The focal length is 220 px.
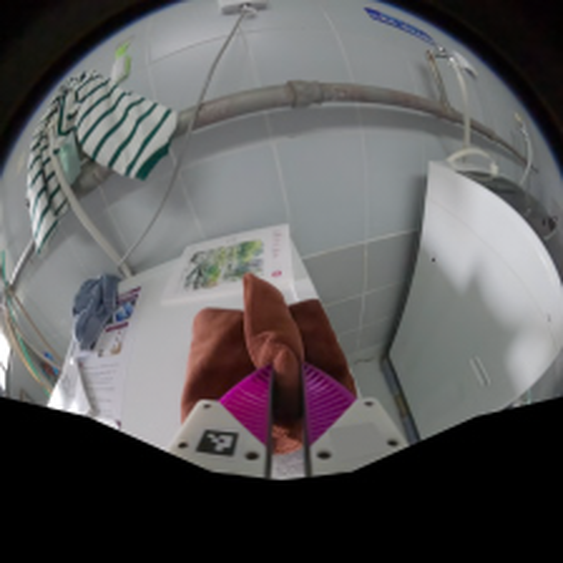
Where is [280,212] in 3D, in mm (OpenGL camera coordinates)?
(-4, 153, -477)

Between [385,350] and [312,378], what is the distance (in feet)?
3.521

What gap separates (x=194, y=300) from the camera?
1.124 feet

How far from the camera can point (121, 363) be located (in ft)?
0.880

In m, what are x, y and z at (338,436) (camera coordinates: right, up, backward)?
(0.024, -0.065, -0.073)

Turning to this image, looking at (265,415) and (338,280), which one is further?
(338,280)

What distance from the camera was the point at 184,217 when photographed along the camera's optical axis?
43.7cm

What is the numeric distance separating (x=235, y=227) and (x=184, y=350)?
30.1 centimetres

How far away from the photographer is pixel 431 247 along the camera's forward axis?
1.481 ft

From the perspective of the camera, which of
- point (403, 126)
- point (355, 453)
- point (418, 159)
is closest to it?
point (355, 453)

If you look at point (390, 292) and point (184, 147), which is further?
point (390, 292)

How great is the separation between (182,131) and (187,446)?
1.250 ft

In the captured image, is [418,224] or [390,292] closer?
[418,224]

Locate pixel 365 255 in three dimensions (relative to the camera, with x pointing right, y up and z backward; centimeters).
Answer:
(24.1, 7.4, -59.9)

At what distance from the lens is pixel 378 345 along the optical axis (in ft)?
3.180

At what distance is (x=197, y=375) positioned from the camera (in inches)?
7.36

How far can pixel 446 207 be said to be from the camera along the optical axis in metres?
0.350

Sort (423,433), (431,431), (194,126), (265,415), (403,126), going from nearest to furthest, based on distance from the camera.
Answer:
(265,415), (194,126), (403,126), (431,431), (423,433)

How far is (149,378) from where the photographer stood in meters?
0.243

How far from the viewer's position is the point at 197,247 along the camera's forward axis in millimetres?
449

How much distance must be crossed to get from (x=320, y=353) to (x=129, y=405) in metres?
0.271

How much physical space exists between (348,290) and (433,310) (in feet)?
0.919

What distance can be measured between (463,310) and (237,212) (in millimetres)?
561
